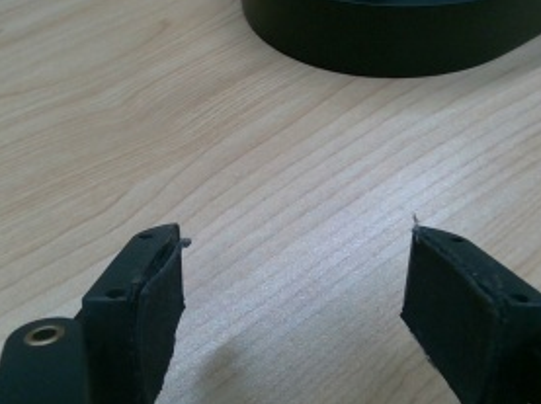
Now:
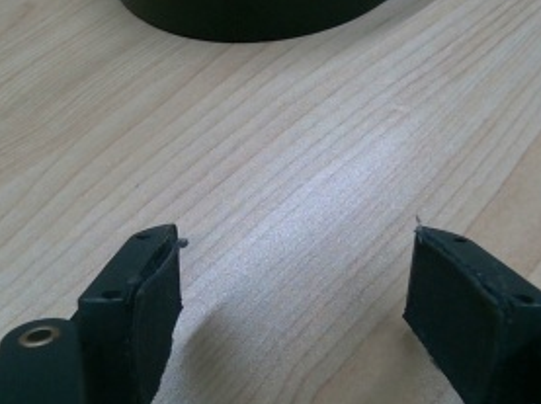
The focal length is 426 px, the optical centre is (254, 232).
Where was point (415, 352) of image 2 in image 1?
out of view
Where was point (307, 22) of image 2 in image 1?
[435, 64]
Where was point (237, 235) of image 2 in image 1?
[360, 257]
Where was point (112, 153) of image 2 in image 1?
[240, 165]
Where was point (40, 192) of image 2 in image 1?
[172, 192]
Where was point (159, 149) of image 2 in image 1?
[285, 167]
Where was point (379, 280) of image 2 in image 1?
hidden
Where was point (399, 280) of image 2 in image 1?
hidden
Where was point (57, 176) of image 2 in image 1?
[189, 180]
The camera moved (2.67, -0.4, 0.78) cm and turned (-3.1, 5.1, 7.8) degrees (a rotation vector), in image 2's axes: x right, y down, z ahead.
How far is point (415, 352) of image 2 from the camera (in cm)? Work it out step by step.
In image 1: out of view, so can't triangulate
Depth: about 10.6 cm
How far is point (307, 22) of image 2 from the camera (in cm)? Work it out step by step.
In image 1: (435, 64)
Lens distortion: small
Corrected for the turn = (435, 64) rotated by (3.1, -5.1, -7.8) degrees = (370, 22)
Disparity in x = 370 - 307 = 63 px
Pixels from centre = 370 - 254 = 116 px
Depth = (focal length * move right - pixels from centre * move ahead) / disparity = (426 * 2.67 - 116 * 0.78) / 63 = (1137.42 - 90.48) / 63 = 1046.94 / 63 = 16.6 cm
